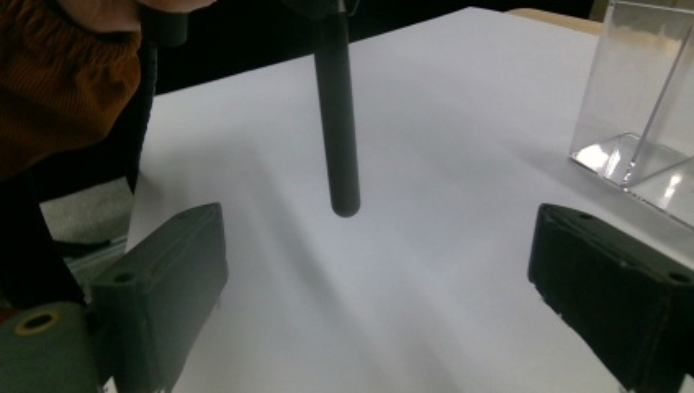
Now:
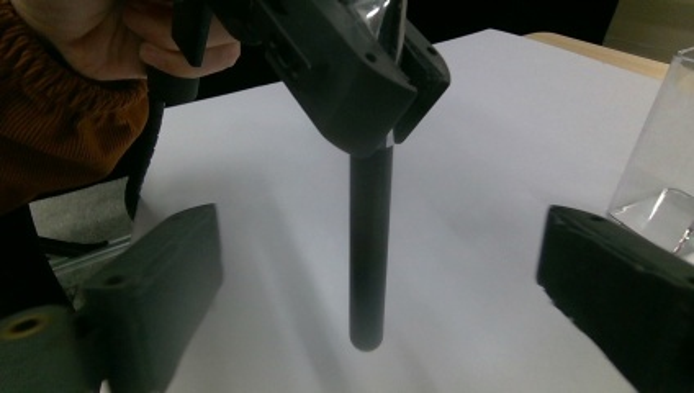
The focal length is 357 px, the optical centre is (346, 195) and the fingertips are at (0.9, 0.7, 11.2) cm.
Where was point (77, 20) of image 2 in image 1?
out of view
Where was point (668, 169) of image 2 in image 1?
[614, 110]
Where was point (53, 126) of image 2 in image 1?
[53, 79]
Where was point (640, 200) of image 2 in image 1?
[595, 143]
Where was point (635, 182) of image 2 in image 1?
[589, 126]
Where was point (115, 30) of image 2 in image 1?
out of view
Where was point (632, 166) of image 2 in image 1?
[585, 112]
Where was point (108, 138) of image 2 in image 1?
[105, 94]
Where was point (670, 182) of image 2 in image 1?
[617, 122]
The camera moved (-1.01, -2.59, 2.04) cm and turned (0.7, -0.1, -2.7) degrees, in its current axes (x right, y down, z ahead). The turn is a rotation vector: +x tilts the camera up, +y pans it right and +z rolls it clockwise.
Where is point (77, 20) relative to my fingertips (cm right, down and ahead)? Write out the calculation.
Same point in image 1: out of view, so can't triangulate
Depth ≈ 14.7 cm
Right of the camera ≈ -11.2 cm
Down from the camera ≈ -7.3 cm
Offset = (right, down, depth) − fingertips = (-11.2, -7.3, 14.7) − (0.9, 0.7, 11.2) = (-12.1, -8.0, 3.5) cm
Between the fingers? no
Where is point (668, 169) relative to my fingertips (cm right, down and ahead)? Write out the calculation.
Same point in image 1: (614, 110)
Lens distortion: small
With the camera's turn undone = (614, 110) rotated by (-0.7, 0.1, 2.7) degrees = (618, 127)
Disparity in x = 618 − 668 = -50 px
Pixels from centre = 618 − 346 = 272 px
Depth = (focal length × move right − pixels from centre × move ahead) ÷ disparity = (357 × (-1.01) − 272 × 2.04) ÷ (-50) = (-360.57 − 554.88) ÷ (-50) = -915.45 ÷ (-50) = 18.3 cm
Right of the camera ≈ 16.7 cm
Down from the camera ≈ -1.3 cm
Offset = (right, down, depth) − fingertips = (16.7, -1.3, 18.3) − (0.9, 0.7, 11.2) = (15.8, -2.0, 7.1) cm
Between the fingers? no
